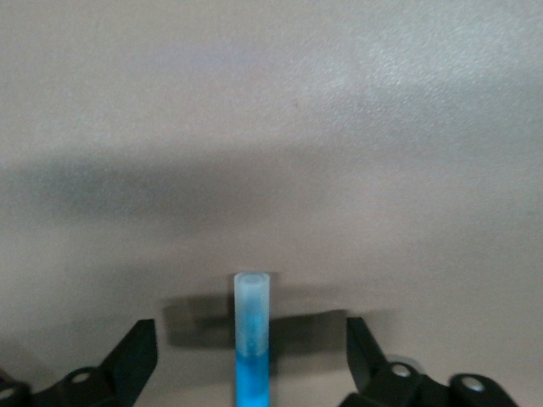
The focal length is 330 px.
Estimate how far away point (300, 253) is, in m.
0.146
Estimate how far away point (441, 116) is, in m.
0.132
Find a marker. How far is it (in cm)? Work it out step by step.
Location: (252, 338)
Opposite edges: (235, 339), (268, 339)
Span in the image = 268 - 235 = 33 px
Physical span ~ 1.5 cm
Distance = focal length * physical span / span in the image = 330 * 1.5 / 33 = 15.0 cm
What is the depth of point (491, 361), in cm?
15.6
